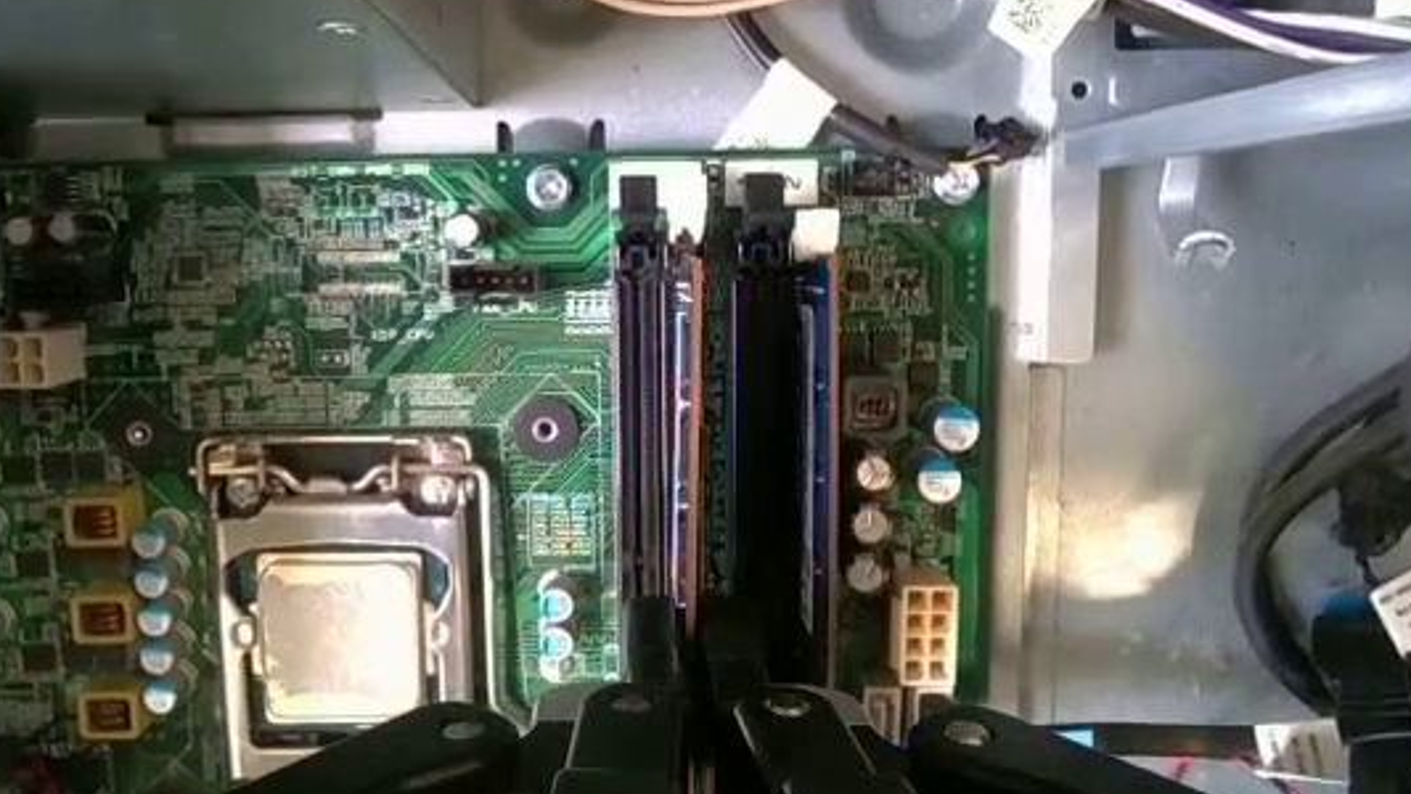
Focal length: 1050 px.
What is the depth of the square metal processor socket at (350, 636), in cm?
19.2
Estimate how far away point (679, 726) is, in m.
0.117
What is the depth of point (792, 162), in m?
0.186
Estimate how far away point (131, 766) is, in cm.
19.9
